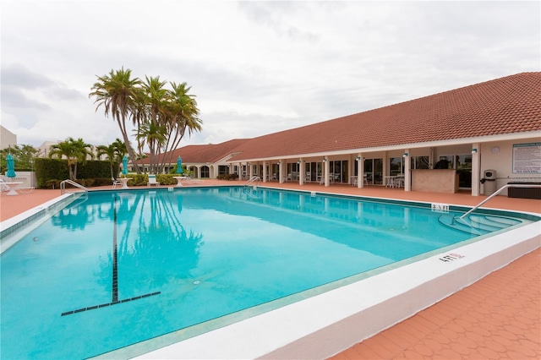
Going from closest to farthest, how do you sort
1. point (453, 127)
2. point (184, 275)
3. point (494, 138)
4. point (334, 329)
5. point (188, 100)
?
1. point (334, 329)
2. point (184, 275)
3. point (494, 138)
4. point (453, 127)
5. point (188, 100)

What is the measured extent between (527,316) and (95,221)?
10.7 meters

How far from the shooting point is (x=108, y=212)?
10867 mm

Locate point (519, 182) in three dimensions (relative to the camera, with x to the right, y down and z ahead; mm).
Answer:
(10669, 127, 11195)

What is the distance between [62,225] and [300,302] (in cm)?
942

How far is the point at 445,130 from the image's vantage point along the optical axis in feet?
41.9

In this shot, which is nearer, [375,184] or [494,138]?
[494,138]

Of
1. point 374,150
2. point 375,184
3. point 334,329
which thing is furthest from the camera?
point 375,184

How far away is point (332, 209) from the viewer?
11.1 m

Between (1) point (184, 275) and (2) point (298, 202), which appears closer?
(1) point (184, 275)

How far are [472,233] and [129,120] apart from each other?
2977 centimetres

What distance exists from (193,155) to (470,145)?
114 ft

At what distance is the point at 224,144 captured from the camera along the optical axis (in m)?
42.8

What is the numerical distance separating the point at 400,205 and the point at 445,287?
8.99m

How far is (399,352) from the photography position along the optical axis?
6.37 ft

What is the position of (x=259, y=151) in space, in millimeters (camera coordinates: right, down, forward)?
(-1231, -3054, 28172)

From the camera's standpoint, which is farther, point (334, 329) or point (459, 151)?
point (459, 151)

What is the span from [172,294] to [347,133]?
17830mm

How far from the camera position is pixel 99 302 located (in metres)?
3.57

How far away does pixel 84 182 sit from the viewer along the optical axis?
20.5 metres

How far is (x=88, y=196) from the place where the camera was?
1652 centimetres

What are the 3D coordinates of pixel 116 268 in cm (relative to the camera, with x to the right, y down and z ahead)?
(-285, 163, 483)

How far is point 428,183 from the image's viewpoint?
47.1 feet
